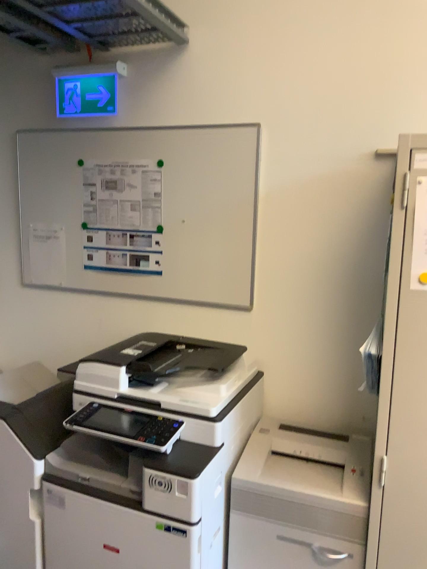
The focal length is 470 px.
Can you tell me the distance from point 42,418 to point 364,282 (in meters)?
1.30

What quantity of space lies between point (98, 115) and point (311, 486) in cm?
171

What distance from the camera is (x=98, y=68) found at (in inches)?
82.8

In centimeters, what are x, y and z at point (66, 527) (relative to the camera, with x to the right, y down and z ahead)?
(-49, 84, 160)

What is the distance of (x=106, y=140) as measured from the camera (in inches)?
82.6

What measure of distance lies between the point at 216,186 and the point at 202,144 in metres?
0.18

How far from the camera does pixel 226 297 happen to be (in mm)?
2008

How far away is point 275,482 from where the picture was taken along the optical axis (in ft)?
5.02

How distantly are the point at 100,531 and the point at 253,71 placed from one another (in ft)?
5.70

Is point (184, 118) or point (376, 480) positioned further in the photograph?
point (184, 118)

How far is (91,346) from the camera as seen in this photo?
230 cm

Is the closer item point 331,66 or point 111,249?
point 331,66

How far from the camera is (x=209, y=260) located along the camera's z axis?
2.01m

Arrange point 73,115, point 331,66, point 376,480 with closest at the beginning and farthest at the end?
point 376,480 < point 331,66 < point 73,115

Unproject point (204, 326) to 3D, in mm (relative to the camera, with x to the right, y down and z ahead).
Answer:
(-35, 213, 2078)

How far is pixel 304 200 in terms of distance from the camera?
6.05 ft

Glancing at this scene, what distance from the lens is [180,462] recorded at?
1.42 m

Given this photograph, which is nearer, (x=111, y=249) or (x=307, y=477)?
(x=307, y=477)

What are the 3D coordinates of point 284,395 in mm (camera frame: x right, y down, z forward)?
(302, 492, 1982)

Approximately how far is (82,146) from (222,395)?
4.24 ft

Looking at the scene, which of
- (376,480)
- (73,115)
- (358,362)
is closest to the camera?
(376,480)

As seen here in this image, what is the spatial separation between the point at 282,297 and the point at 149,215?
2.23 feet

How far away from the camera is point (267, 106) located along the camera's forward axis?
1.84 meters
